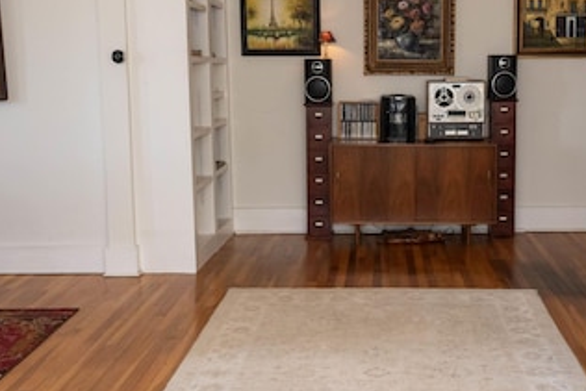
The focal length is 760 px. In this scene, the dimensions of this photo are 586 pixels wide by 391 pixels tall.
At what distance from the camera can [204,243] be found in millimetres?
5197

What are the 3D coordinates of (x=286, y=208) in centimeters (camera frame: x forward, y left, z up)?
(598, 4, -10)

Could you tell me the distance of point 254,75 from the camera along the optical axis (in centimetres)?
585

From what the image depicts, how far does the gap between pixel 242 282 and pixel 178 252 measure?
0.51 meters

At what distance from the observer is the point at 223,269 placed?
16.3 feet

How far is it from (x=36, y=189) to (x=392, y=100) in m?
2.44

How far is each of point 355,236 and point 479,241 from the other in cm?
92

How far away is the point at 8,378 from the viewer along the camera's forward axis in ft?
11.1

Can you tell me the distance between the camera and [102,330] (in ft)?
12.8

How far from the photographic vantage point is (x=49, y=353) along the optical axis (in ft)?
11.9

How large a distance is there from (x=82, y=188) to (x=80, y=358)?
1678 millimetres

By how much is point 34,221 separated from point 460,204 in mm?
2824

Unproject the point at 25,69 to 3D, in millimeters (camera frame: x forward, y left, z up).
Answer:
(4944, 1620, 777)

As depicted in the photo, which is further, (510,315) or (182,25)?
(182,25)

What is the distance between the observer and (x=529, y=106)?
565 centimetres

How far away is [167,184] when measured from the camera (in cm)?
487

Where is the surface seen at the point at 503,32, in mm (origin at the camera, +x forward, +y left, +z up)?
(5593, -1593, 1241)

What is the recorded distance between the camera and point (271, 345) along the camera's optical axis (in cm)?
356

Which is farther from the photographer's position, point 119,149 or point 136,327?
point 119,149

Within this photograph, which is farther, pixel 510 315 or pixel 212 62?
pixel 212 62

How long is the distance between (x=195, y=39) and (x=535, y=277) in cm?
269

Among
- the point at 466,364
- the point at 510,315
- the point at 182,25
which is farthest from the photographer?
the point at 182,25

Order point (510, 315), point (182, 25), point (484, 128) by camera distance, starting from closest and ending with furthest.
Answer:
1. point (510, 315)
2. point (182, 25)
3. point (484, 128)
